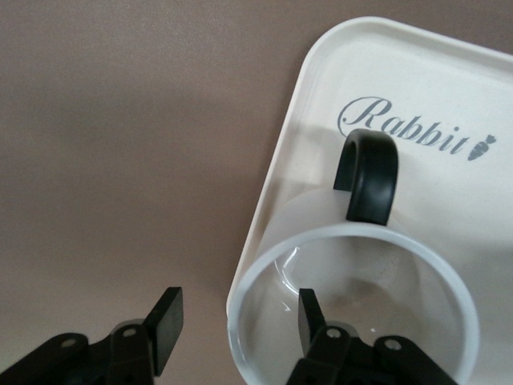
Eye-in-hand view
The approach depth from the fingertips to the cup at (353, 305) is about 0.042 m.
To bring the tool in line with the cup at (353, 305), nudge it right.
